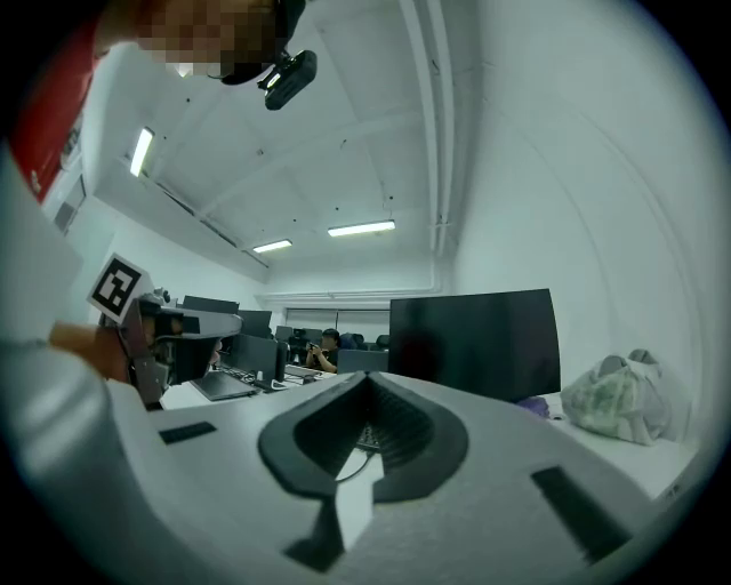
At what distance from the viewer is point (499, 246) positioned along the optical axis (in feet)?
3.942

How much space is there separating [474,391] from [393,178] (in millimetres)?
2753

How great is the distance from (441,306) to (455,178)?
7.443 ft

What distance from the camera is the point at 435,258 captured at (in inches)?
126.92

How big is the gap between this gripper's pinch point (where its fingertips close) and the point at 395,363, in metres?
0.542

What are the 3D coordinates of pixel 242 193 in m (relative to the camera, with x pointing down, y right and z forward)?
(-1.815, -2.373, 2.616)

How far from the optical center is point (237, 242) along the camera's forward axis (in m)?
4.112

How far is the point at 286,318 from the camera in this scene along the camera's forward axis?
4.827m

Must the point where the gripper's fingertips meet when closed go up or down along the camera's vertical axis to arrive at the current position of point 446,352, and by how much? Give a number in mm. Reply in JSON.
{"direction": "down", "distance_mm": 167}

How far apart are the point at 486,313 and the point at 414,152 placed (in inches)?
92.36

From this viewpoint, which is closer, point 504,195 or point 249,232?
point 504,195

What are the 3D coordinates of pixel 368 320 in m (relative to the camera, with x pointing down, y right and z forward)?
(0.758, 0.035, 4.016)

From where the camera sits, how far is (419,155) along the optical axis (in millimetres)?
1922

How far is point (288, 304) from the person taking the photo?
468.8 centimetres

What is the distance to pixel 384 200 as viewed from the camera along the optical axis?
2729 millimetres

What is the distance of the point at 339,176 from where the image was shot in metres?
2.374

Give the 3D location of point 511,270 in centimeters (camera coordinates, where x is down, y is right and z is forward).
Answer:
(-13.6, 107.0, 105.2)

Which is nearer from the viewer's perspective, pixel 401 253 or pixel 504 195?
pixel 504 195

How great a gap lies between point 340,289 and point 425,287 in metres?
1.927

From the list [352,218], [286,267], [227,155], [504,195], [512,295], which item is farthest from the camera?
[286,267]

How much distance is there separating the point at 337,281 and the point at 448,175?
10.464 ft

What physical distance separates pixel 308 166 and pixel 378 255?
2.364 m

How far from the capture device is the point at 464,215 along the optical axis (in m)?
2.119

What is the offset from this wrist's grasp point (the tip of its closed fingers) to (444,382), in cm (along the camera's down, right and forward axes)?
(26.4, 27.0, 40.3)

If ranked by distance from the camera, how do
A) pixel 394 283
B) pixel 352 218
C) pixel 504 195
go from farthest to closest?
pixel 394 283
pixel 352 218
pixel 504 195

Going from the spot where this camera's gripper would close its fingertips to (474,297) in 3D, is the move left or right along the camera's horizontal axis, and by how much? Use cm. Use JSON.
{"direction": "right", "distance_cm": 39.2}
